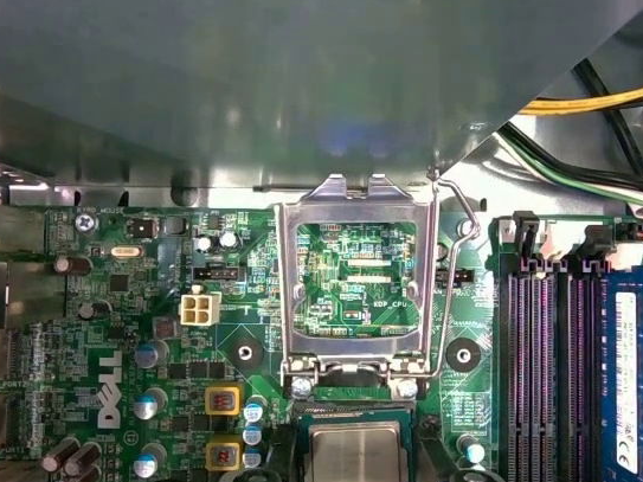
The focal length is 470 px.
Between point x=101, y=464 and point x=567, y=69, which is further from where the shot was taken? Tell me briefly.

Between point x=101, y=464 and point x=567, y=69, the one that lies farther from the camera is point x=101, y=464.

What depth would a depth sensor at the camera report for point x=25, y=197, in centimetres? No need to be exact. Tell me briefly.

The distance between the lens and point x=25, y=197 is 17 centimeters.

How much further from the lens than point x=203, y=159 is point x=74, y=241, in centimetres? No need to be exact. Tell me briefly.

Measured from the camera, point x=74, y=241 sits behind point x=203, y=159 by 3 centimeters.

Estimate how far from the lens point x=522, y=231 is. Give it in centimetres. No need to be exact. Tell me briefly.

From where the picture was taken, point x=522, y=231 is about 15 centimeters away.

